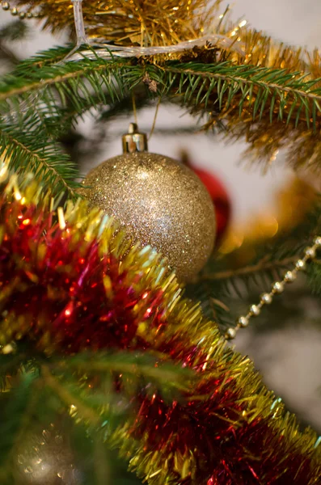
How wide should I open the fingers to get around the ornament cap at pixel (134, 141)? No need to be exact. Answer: 1 cm wide.
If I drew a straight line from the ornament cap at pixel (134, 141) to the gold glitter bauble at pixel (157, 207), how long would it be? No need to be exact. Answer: I get 5 cm.
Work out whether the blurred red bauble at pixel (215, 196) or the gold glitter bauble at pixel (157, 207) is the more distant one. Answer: That would be the blurred red bauble.
